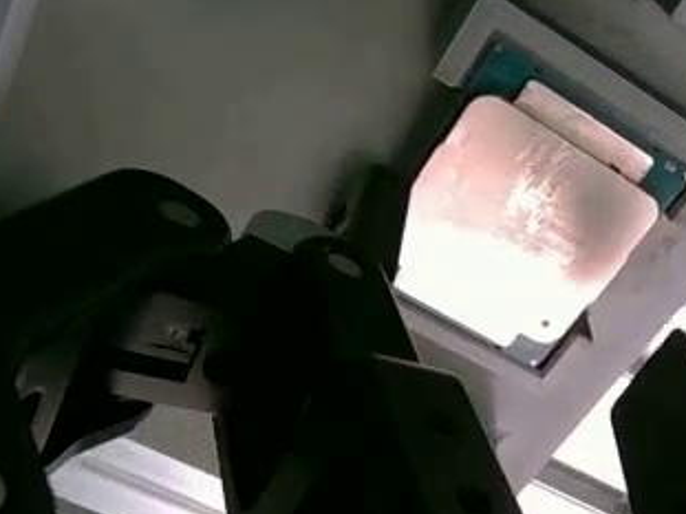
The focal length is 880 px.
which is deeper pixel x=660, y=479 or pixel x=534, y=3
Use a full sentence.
Depth comparison of pixel x=660, y=479 and pixel x=534, y=3: the farther is pixel x=534, y=3.
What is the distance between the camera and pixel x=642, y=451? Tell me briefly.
In camera coordinates, pixel x=642, y=451 has a depth of 135 millimeters.
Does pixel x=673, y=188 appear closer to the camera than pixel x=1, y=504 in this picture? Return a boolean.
false
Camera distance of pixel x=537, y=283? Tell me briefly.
Judging by eye, pixel x=537, y=283 is 169 millimeters from the camera.
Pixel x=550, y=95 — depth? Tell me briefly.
Pixel x=550, y=95 has a depth from the camera of 156 millimeters.
